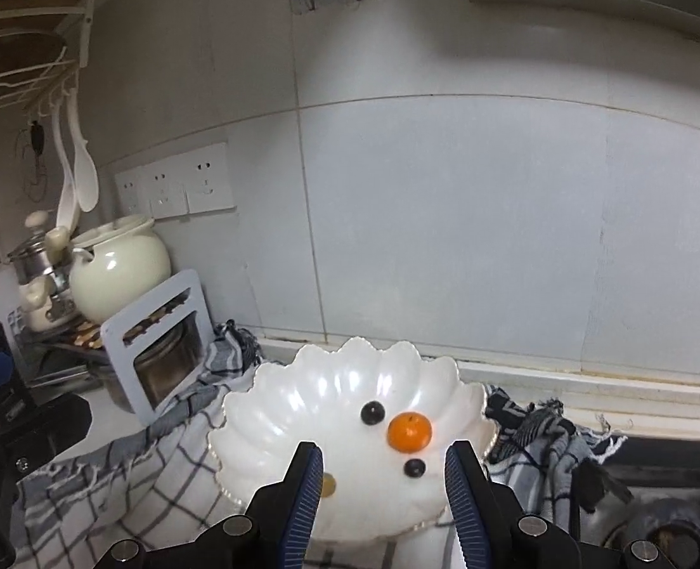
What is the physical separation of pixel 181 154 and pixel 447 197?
1.202 ft

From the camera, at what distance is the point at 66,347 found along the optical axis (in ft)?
1.482

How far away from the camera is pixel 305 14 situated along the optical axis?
371 millimetres

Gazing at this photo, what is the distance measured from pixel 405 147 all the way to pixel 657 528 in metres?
0.440

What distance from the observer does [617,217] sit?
33.5 centimetres

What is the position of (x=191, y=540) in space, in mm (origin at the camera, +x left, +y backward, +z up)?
(164, -301, -241)

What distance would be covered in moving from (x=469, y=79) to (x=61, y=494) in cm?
66.5

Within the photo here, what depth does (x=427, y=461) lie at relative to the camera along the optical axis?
1.190ft

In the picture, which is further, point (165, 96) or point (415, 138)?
point (165, 96)

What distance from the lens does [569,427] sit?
0.341 meters

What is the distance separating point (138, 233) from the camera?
1.553ft

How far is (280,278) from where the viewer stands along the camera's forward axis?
0.526m

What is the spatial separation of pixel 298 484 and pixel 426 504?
0.277m

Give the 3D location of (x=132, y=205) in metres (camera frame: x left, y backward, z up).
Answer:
(0.361, -0.571, 0.142)

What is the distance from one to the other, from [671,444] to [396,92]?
0.503m

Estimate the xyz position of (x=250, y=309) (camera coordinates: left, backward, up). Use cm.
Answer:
(14.8, -56.8, -3.4)

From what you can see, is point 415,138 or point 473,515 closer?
point 473,515

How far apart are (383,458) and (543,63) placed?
440 mm

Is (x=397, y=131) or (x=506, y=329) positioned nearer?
(x=397, y=131)

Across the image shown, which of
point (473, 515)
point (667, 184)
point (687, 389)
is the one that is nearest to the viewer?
point (473, 515)

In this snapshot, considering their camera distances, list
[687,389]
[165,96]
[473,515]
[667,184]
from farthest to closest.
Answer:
[165,96], [687,389], [667,184], [473,515]

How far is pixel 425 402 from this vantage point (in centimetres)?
43.4

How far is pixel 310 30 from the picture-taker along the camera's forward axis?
37.9 centimetres
